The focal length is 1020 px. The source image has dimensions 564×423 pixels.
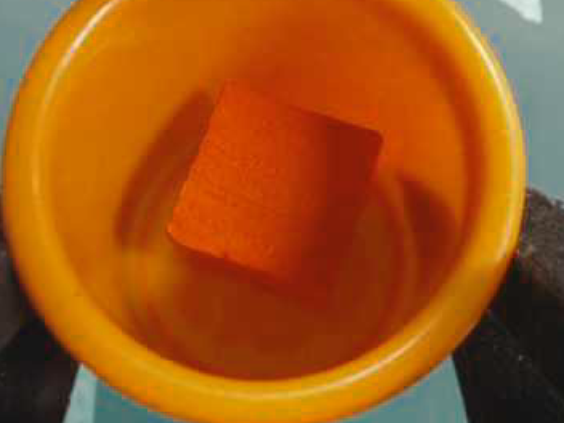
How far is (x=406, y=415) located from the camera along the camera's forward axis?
24.7 cm

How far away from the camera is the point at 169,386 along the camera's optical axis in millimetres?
103

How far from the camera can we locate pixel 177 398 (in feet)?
0.336

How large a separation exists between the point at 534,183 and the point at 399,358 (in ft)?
0.549

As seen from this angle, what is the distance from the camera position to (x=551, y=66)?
271mm

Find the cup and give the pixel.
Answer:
[444,253]

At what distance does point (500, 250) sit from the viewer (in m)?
0.109

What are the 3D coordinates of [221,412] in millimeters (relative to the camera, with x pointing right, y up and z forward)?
(-6, -20, 102)

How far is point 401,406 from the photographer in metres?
0.247

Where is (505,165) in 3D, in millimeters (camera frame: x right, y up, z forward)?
(25, 5, 113)

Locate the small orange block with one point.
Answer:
(273,188)

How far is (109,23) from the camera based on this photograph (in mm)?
119

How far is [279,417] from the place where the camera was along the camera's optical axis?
4.00 inches
